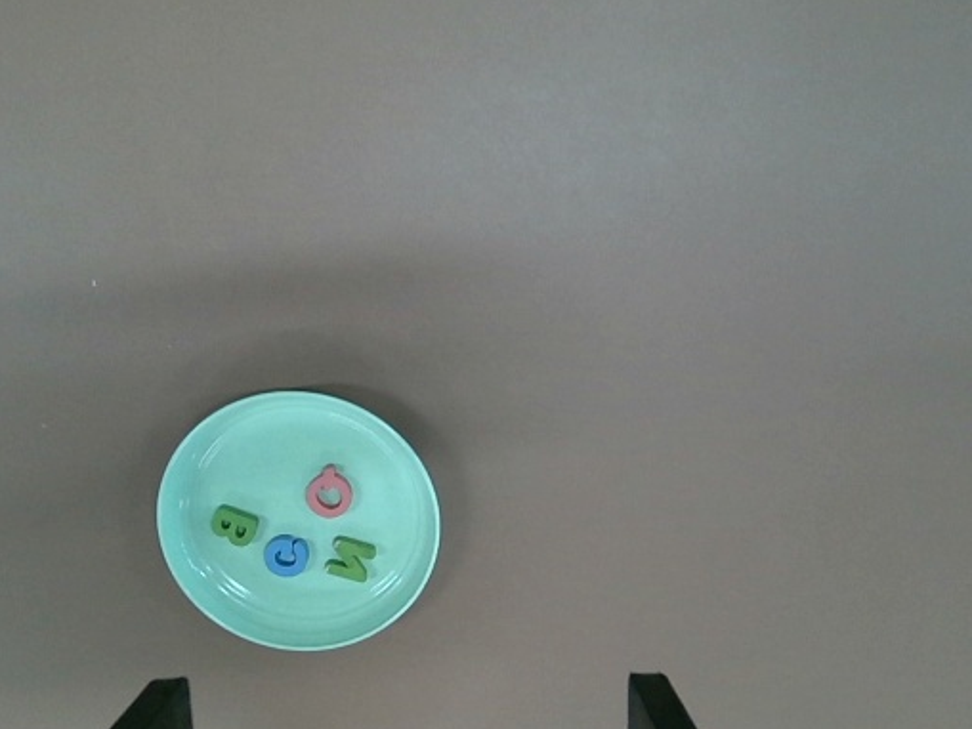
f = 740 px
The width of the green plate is 19.8 cm.
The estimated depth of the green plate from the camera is 54.2 cm.
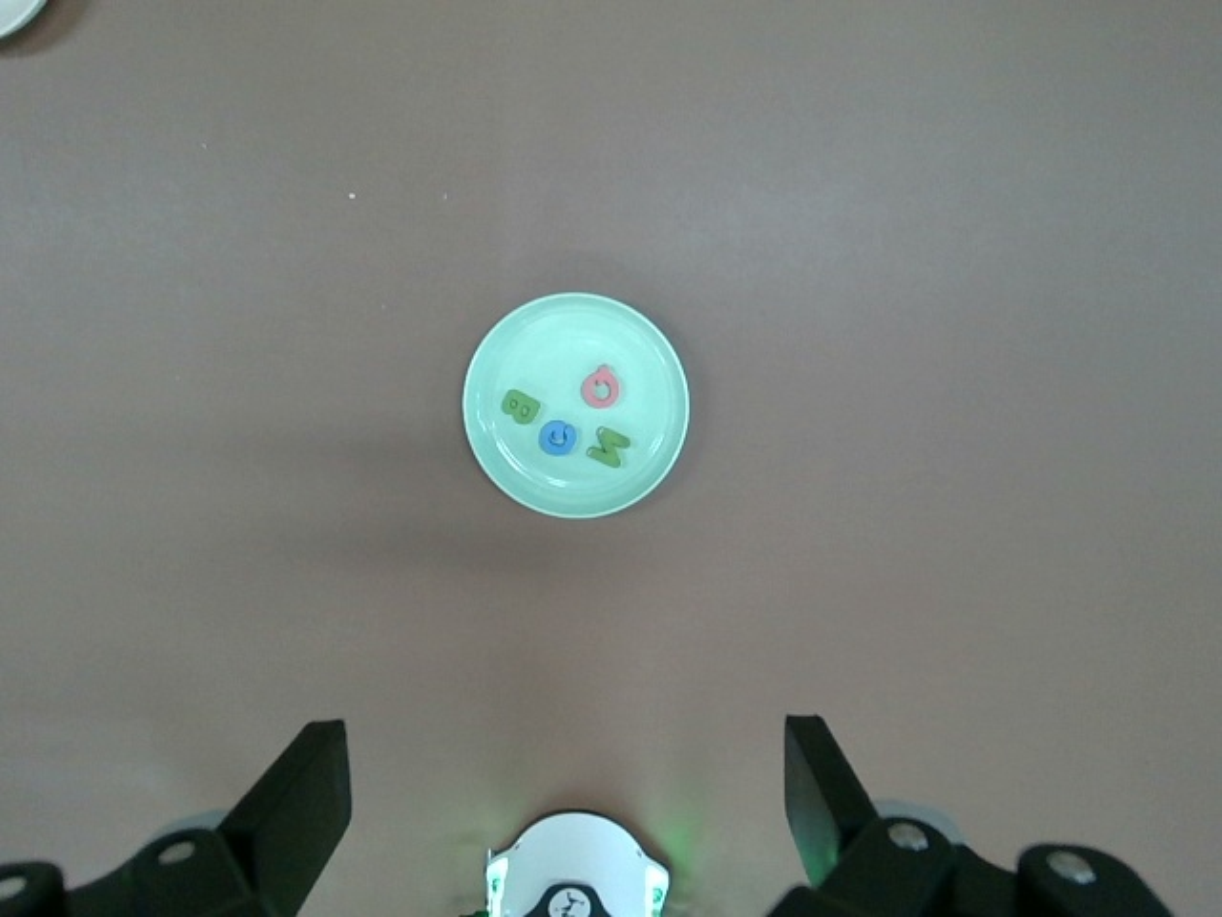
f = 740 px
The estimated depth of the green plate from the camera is 66.6 cm.
